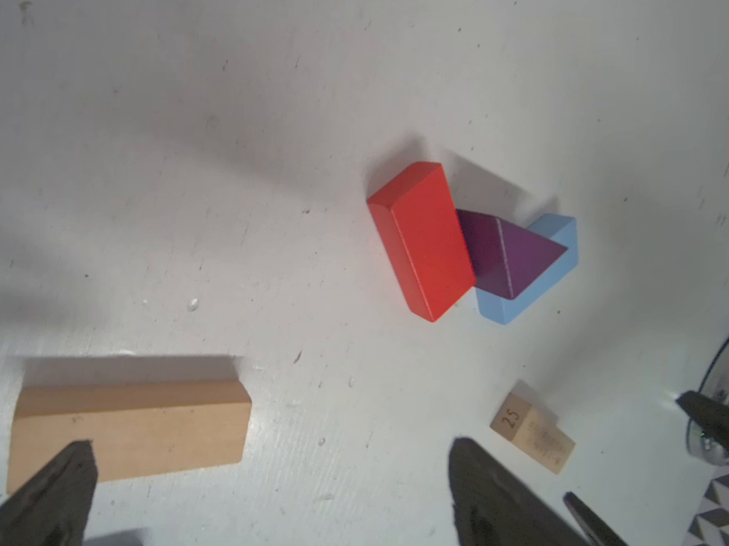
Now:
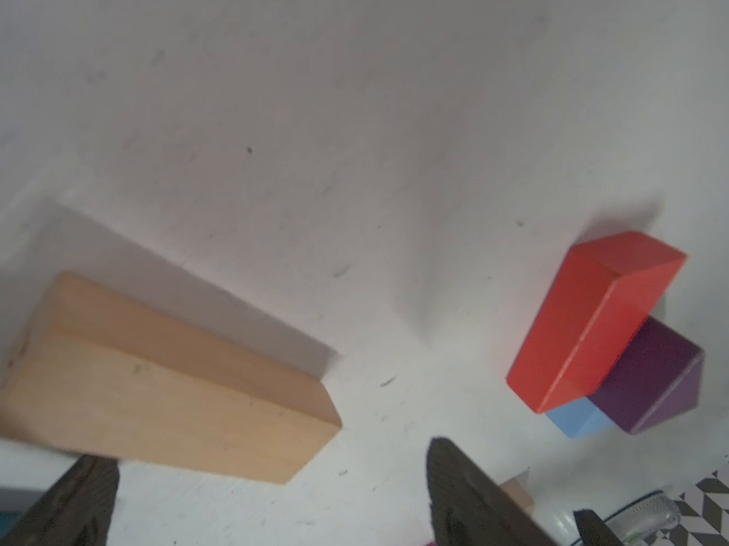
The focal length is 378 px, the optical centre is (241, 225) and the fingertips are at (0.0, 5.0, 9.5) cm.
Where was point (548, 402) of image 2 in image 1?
[433, 309]
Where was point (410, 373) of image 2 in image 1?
[312, 343]
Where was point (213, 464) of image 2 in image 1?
[170, 465]
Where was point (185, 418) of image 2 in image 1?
[126, 439]
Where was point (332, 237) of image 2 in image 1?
[170, 290]
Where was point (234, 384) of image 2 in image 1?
[147, 405]
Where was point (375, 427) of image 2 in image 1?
[318, 393]
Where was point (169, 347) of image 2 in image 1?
[97, 402]
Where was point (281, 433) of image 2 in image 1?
[204, 424]
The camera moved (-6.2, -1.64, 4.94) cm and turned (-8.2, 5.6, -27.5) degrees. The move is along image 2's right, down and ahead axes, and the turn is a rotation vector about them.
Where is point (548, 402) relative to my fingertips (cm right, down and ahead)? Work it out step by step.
Match in image 1: (433, 309)
Lens distortion: small
With the camera's turn undone = (433, 309) rotated by (8.2, -5.6, 27.5) degrees = (341, 318)
Shift in x = 341 − 548 = -207 px
Pixels from centre = 341 − 241 = 100 px
Depth = (focal length × move right − pixels from centre × move ahead) ÷ shift = (378 × (-6.2) − 100 × 4.94) ÷ (-207) = (-2343.6 − 494) ÷ (-207) = -2837.6 ÷ (-207) = 13.7 cm
Right of the camera ≈ 11.1 cm
Down from the camera ≈ 6.0 cm
Offset = (right, down, depth) − fingertips = (11.1, 6.0, 13.7) − (0.0, 5.0, 9.5) = (11.1, 1.0, 4.2) cm
Is that point where the fingertips would close? no
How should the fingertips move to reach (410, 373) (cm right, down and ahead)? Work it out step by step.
Match in image 1: (312, 343)
Lens distortion: small
With the camera's turn undone = (312, 343) rotated by (8.2, -5.6, 27.5) degrees = (227, 297)
Shift in x = 227 − 410 = -183 px
Pixels from centre = 227 − 241 = -14 px
Depth = (focal length × move right − pixels from centre × move ahead) ÷ shift = (378 × (-6.2) − (-14) × 4.94) ÷ (-183) = (-2343.6 − (-69.16)) ÷ (-183) = -2274.44 ÷ (-183) = 12.4 cm
Right of the camera ≈ 5.5 cm
Down from the camera ≈ 4.5 cm
Offset = (right, down, depth) − fingertips = (5.5, 4.5, 12.4) − (0.0, 5.0, 9.5) = (5.5, -0.5, 2.9) cm
Is that point where the fingertips would close? no
